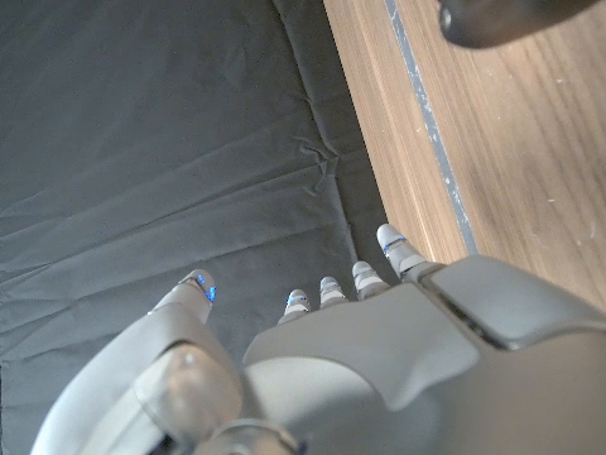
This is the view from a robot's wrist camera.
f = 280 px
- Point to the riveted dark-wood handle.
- not in the image
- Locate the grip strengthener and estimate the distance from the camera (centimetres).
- not in the image
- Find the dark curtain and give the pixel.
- (169, 166)
